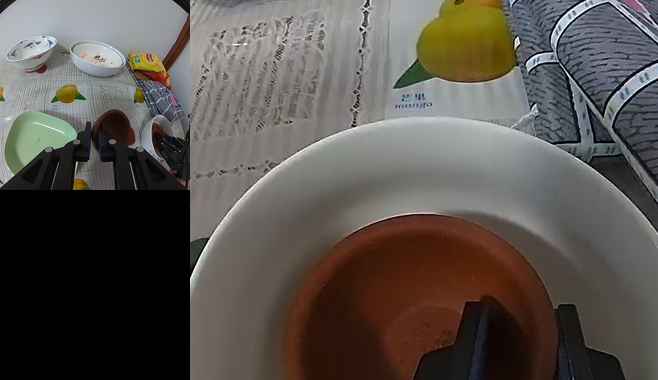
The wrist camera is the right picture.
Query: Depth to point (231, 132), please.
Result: approx. 20.0 cm
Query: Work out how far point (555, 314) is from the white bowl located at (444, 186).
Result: approx. 4.5 cm
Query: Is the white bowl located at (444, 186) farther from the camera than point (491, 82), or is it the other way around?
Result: point (491, 82)
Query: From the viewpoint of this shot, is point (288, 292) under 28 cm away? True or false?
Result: true
